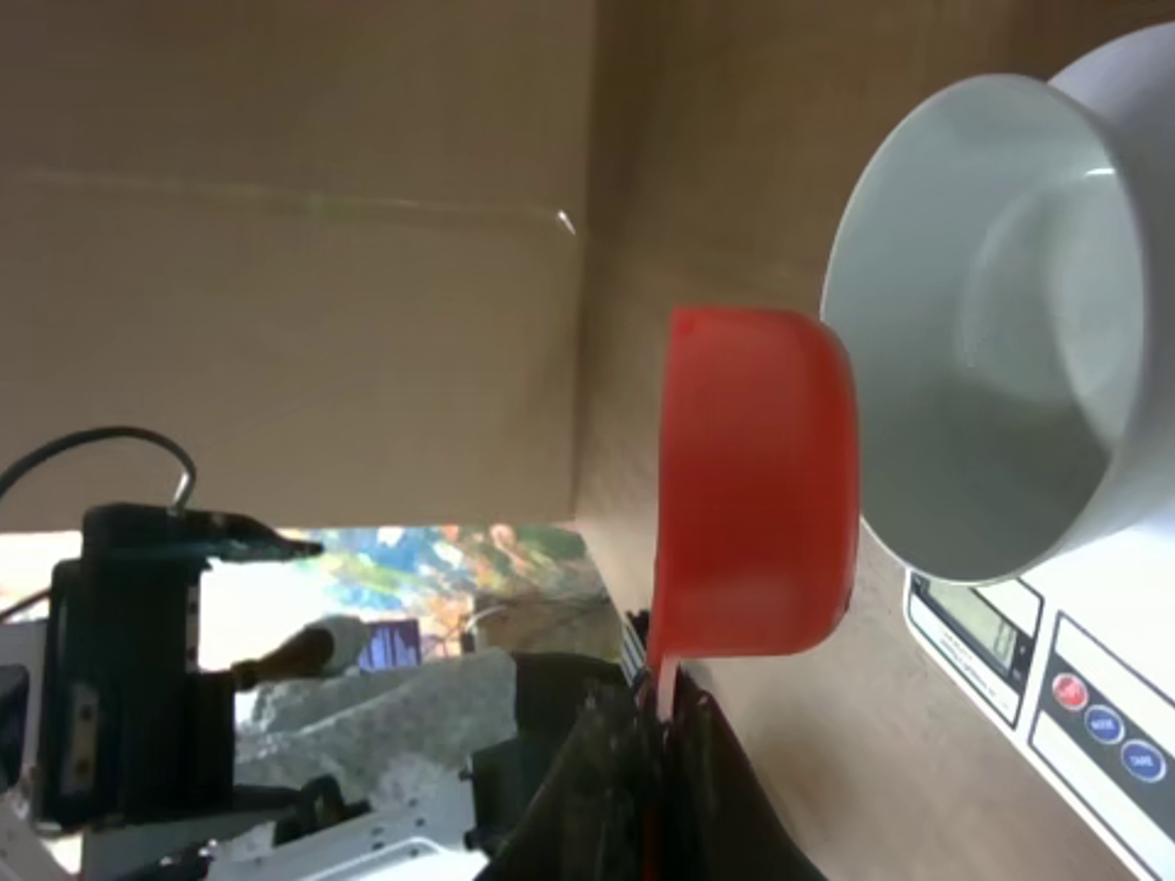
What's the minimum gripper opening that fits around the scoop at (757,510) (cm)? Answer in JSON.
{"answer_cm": 2.7}

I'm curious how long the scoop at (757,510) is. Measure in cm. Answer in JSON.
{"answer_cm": 5.0}

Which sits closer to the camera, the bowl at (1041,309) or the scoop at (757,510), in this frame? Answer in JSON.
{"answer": "scoop"}

